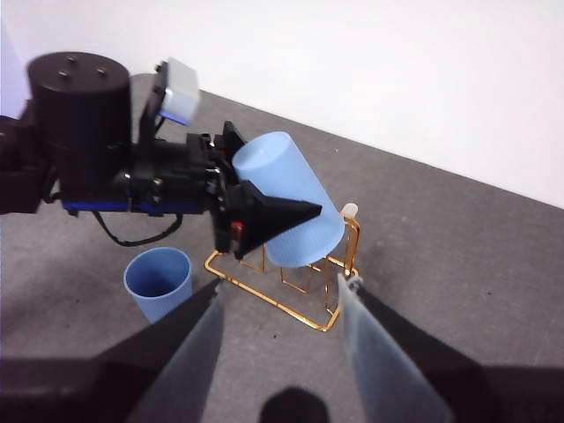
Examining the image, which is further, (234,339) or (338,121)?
(338,121)

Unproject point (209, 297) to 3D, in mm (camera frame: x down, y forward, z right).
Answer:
(24, 110, -22)

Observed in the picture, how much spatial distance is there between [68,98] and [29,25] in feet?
4.192

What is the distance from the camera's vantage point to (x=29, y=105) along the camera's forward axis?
0.991 feet

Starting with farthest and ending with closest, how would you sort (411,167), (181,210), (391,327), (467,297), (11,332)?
(411,167) > (467,297) > (11,332) > (181,210) > (391,327)

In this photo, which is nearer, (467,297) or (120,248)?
(467,297)

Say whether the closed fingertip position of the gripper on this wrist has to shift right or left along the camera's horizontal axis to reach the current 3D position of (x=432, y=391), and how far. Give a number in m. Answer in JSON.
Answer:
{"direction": "right", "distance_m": 0.026}

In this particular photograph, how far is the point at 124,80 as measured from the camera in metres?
0.276

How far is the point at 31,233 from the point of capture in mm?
683

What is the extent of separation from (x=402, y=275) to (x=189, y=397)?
60.0 cm

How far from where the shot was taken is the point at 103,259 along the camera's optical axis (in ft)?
2.138

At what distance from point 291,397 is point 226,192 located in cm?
31.4

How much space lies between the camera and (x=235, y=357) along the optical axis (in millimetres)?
543

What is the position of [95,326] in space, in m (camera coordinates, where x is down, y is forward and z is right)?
(0.165, 0.566, -0.274)

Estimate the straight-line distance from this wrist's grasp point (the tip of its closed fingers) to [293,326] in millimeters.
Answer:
468

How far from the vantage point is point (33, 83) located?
251 mm

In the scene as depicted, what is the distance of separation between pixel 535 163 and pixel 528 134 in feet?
0.209

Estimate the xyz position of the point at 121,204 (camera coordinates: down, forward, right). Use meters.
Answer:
(-0.004, 0.320, -0.134)

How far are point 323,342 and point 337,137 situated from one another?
518 mm

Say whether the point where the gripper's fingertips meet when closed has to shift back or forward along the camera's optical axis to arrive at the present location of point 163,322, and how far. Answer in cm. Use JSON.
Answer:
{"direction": "back", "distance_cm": 3.9}

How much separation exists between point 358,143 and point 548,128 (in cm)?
36.8

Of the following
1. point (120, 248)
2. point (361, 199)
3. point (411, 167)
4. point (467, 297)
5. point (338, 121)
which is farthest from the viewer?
point (338, 121)

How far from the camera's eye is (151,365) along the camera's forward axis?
0.075 meters

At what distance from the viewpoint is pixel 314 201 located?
0.359 m

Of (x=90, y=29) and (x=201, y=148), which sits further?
(x=90, y=29)

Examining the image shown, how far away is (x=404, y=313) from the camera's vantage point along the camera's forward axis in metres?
0.602

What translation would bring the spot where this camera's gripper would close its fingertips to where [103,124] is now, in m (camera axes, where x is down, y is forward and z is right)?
(-0.085, 0.141, -0.128)
